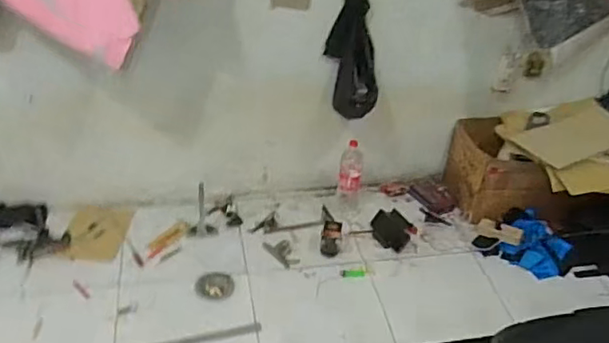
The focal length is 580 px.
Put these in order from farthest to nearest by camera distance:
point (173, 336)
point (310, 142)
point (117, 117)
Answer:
point (310, 142), point (117, 117), point (173, 336)

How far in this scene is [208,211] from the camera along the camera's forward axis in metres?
2.06

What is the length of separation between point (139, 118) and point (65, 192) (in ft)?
1.34

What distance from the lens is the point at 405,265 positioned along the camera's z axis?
1914 millimetres

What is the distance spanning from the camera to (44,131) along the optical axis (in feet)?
6.25

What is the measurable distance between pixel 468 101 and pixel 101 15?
124.3 cm

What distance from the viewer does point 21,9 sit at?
1.57 m

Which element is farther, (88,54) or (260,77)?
(260,77)

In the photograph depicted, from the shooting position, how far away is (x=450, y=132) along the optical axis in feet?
6.93

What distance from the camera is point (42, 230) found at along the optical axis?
1.93 metres

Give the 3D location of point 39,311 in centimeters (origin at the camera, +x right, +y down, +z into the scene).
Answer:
(-76.1, 40.2, 167.6)

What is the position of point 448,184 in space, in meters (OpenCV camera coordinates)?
(0.547, 0.048, 2.180)

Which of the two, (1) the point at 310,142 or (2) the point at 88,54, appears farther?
(1) the point at 310,142

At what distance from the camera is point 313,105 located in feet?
6.52

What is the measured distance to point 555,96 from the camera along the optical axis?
6.793 feet

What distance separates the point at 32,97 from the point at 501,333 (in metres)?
1.57

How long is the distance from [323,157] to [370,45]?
0.45 metres

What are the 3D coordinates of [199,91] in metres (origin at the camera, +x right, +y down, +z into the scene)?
(-0.337, -0.256, 1.879)

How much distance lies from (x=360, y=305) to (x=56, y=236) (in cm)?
101.6

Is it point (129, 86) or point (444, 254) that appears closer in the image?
point (129, 86)

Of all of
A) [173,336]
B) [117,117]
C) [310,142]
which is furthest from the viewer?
[310,142]

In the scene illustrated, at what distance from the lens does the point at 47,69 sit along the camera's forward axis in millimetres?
1743

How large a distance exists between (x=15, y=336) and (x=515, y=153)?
5.737 feet
